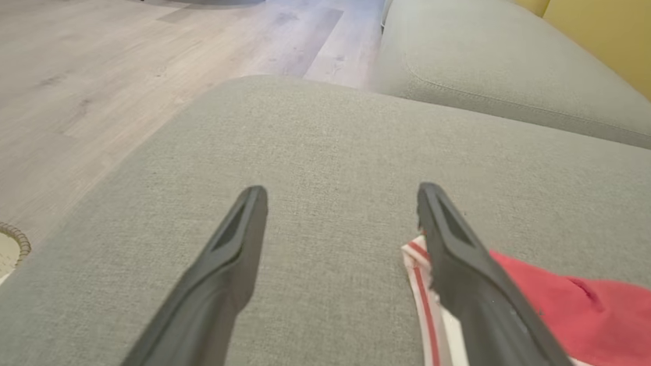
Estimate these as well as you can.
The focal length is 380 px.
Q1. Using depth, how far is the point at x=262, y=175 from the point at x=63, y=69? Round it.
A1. 1.10 metres

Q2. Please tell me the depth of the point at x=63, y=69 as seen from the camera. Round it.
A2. 1.08 metres

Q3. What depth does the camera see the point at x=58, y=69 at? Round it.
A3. 1.07 metres

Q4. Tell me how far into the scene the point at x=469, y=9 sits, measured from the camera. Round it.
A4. 1.01 metres

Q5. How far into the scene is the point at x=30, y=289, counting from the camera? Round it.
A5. 0.23 metres

